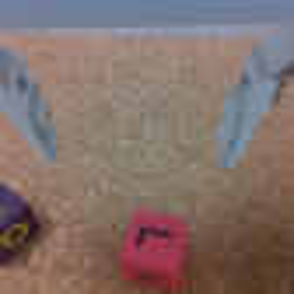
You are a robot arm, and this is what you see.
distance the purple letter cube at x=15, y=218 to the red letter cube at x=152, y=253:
3.5in
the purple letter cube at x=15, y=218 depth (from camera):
9.1in
